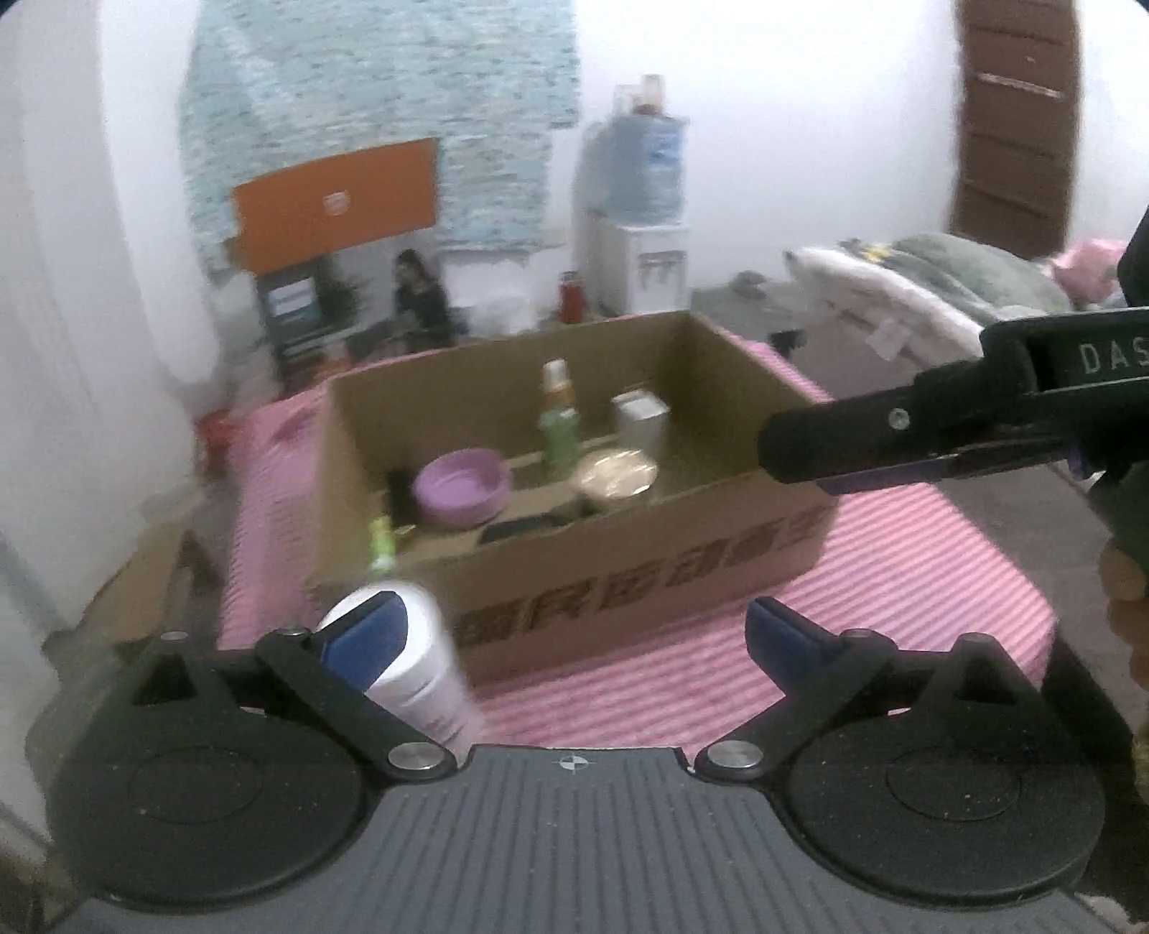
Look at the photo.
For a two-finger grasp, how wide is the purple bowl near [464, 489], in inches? That'd be about 2.9 in.
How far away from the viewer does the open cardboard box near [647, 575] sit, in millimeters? 272 mm.
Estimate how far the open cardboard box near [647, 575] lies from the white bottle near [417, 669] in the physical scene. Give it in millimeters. 131 mm
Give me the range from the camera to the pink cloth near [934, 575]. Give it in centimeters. 32.3 cm, roughly.
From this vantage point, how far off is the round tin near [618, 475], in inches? It's 14.1 in away.
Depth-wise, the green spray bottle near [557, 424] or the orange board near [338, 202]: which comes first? The green spray bottle is the nearer one.
